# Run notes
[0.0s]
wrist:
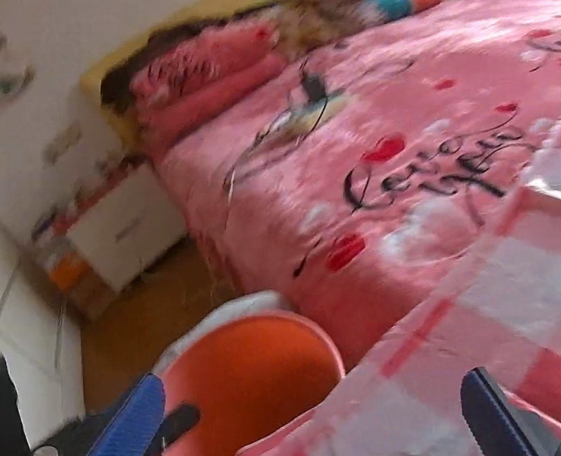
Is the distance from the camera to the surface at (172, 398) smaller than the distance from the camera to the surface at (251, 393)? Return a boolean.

True

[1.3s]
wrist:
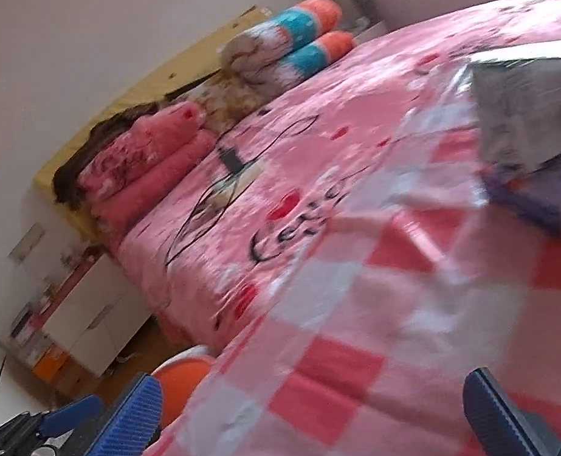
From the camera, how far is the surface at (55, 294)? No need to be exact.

1683 millimetres or so.

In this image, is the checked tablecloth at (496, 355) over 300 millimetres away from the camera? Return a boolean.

False

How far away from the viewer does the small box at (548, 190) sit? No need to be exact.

152 millimetres, roughly.

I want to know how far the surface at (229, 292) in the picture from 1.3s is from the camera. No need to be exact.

Depth: 538 millimetres.

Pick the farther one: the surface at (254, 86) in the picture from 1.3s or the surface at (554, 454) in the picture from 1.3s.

Looks like the surface at (254, 86) in the picture from 1.3s.

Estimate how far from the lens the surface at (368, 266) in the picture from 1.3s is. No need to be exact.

It's 234 millimetres away.

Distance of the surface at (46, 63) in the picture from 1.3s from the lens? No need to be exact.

It's roughly 1712 millimetres from the lens.

